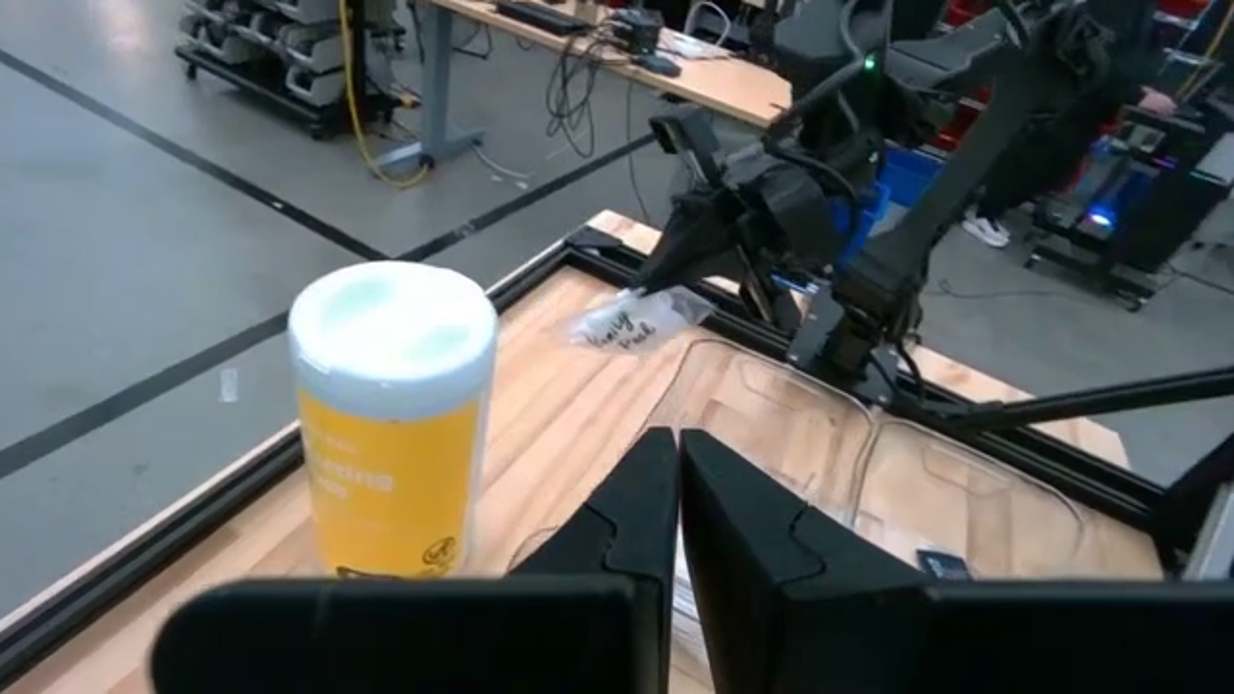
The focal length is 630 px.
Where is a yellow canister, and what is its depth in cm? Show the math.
Position in the image: (392, 328)
Endpoints: (301, 419), (484, 419)
Apparent size = 484 - 301 = 183 px
Physical size ≈ 9.3 cm
Depth = focal length · physical size / apparent size = 630 · 9.3 / 183 = 32.0 cm
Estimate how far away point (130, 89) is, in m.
2.734
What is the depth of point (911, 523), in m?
0.594
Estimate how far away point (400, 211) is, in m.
2.500
